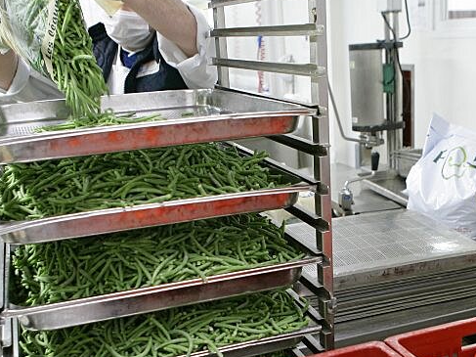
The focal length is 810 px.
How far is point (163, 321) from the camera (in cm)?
145.7
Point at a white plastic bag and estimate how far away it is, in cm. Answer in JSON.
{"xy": [454, 176], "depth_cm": 222.7}
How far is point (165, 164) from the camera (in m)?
1.479
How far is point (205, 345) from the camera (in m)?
1.429
